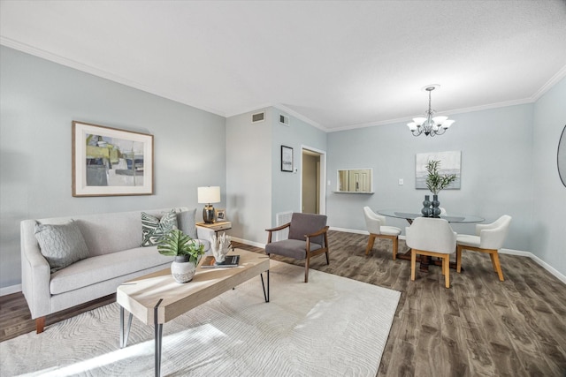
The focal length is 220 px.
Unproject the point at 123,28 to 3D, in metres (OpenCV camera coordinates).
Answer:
(-1.52, -1.52, 2.14)

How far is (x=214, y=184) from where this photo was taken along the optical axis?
447cm

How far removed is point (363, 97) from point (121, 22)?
3287 millimetres

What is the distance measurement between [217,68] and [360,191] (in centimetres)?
400

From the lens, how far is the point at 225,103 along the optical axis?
13.4 feet

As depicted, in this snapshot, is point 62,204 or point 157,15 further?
point 62,204

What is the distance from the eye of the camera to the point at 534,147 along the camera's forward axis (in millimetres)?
3686

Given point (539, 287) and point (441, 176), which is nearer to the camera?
point (539, 287)

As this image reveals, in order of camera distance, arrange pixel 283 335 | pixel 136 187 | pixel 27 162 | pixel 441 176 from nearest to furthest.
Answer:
pixel 283 335, pixel 27 162, pixel 136 187, pixel 441 176

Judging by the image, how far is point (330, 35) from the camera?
86.4 inches

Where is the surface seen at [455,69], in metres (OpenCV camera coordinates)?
(2.14, -1.49, 2.79)

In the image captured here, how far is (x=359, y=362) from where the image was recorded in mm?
1509

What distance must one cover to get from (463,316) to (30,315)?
3.90 metres

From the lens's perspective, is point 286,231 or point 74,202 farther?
point 286,231

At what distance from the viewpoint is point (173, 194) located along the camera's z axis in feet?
12.4

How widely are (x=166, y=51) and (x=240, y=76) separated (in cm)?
91

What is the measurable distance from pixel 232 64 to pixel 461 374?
349cm

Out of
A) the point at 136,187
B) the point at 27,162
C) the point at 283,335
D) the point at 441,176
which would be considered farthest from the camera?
the point at 441,176

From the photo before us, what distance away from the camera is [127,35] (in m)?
2.24

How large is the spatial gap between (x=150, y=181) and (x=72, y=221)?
48.5 inches

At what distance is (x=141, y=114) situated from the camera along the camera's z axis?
11.0ft

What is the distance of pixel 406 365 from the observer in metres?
1.49

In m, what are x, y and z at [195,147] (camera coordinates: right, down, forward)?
(-1.60, -0.75, 4.12)
